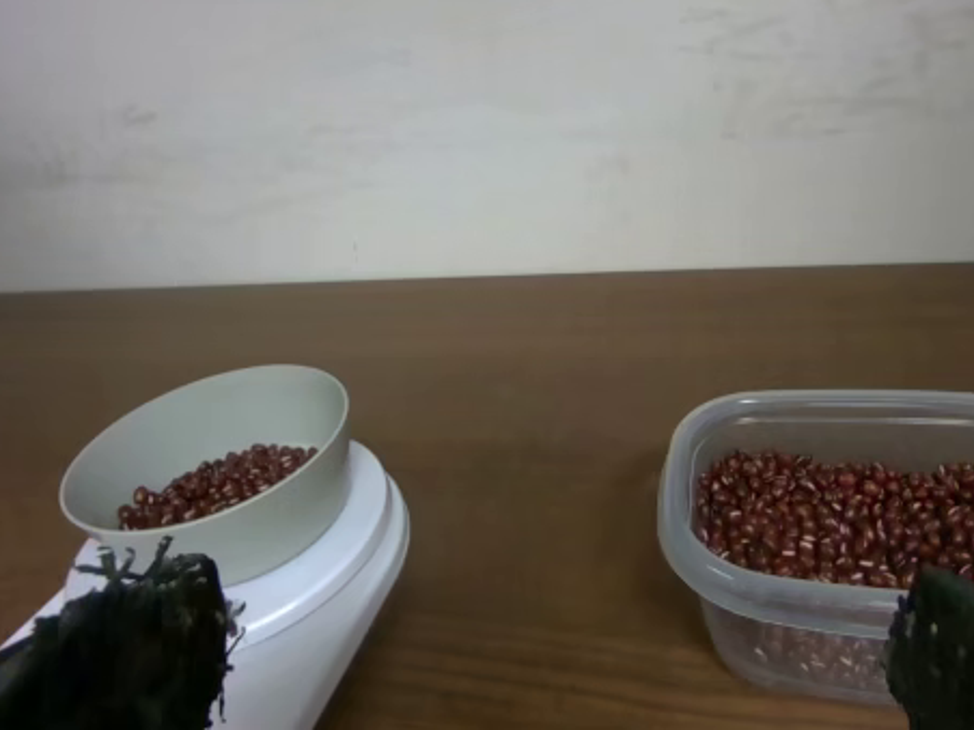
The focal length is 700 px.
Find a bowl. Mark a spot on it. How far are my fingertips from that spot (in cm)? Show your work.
Where the fingertips would meet: pixel (567, 598), depth ≈ 9.5 cm
Bowl: pixel (270, 405), depth ≈ 36.3 cm
Ahead = object depth - fingertip depth = 36.3 - 9.5 = 26.8 cm
Right of the fingertips ≈ -15.5 cm
Down from the fingertips ≈ -0.1 cm
Total distance = √(ahead² + right² + down²) = √(26.8² + (-15.5)² + (-0.1)²) = 31.0 cm
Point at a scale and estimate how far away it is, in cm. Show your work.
Position in the image: (313, 601)
Edge pixels: (268, 573), (367, 630)
Apparent span = √((367 - 268)² + (630 - 573)²) = 114 px
Physical span ≈ 4.8 cm
Distance from the camera = focal length · physical span / apparent span = 700 · 4.8 / 114 = 29.5 cm
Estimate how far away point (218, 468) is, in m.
0.347
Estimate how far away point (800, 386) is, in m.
0.445
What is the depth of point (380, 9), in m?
0.570
